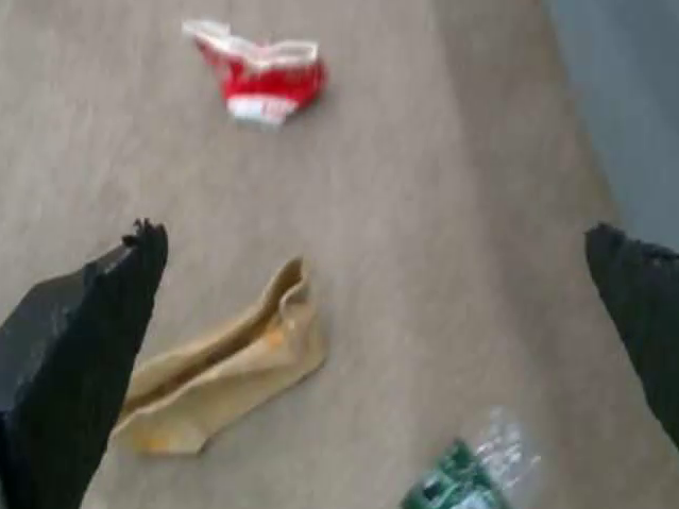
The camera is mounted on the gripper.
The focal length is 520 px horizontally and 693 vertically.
Query: For the point at 129,166 and the point at 349,493, which is farther from the camera? Return JSON.
Result: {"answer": "point at 129,166"}
Query: Find the distance between the point at 677,295 and the point at 459,247. (Unit: inches) Return JSON.
Result: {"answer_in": 15.3}
Query: I'd like the distance from the camera to the point at 677,295. (Unit: inches) Return JSON.
Result: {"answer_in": 3.8}
Query: Depth to the point at 631,457, please. (Unit: inches) Return JSON.
Result: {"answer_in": 15.1}
Query: The point at 203,312 is less than 50 inches from camera, true? Return JSON.
Result: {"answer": true}
Query: As seen in the photo, which lies farther from the camera: the point at 188,194 or the point at 459,247? Return JSON.
Result: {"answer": "point at 188,194"}
Query: How far is the point at 631,457 located from the point at 203,312 (inches)? Return JSON.
Result: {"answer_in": 14.7}
